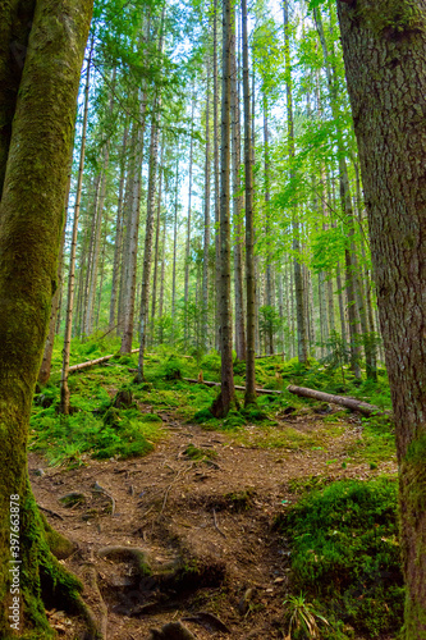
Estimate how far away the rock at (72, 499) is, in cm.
424.8
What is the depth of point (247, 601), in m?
2.66
